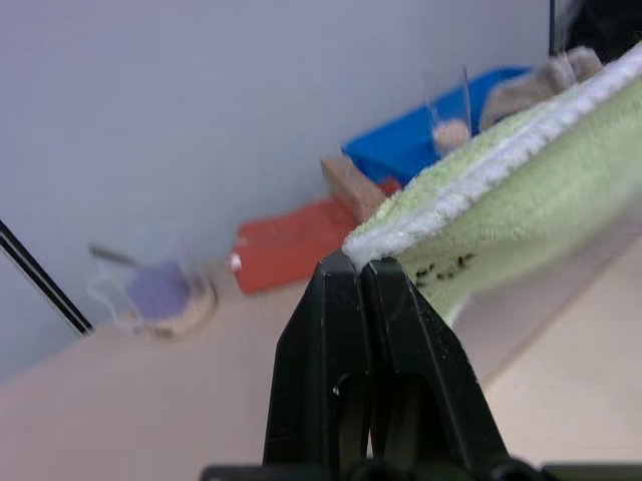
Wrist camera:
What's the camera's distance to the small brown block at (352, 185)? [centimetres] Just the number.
47.2
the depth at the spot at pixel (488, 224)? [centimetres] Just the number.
11.4
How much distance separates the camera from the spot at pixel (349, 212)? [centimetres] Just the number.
48.8
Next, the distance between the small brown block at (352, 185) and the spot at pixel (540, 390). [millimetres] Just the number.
285
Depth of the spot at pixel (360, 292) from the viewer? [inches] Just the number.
2.9
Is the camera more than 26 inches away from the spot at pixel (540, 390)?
no
